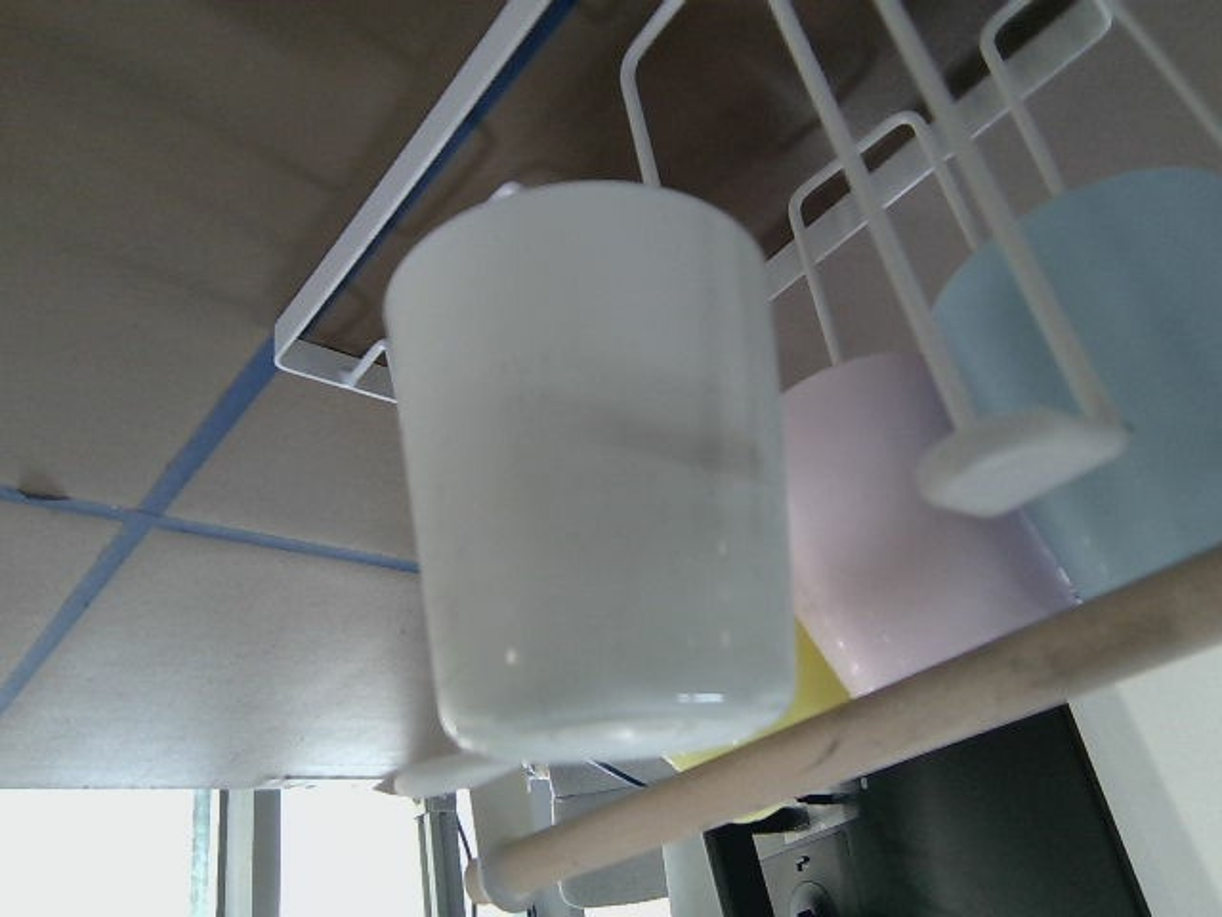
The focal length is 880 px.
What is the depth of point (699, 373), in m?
0.147
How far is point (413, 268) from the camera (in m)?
0.162
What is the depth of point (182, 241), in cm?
26.1
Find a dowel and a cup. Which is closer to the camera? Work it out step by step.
Dowel: pixel (1159, 619), depth ~ 11.9 cm
Cup: pixel (583, 362), depth ~ 14.2 cm
Compare the depths: 11.9 < 14.2
Closer: dowel
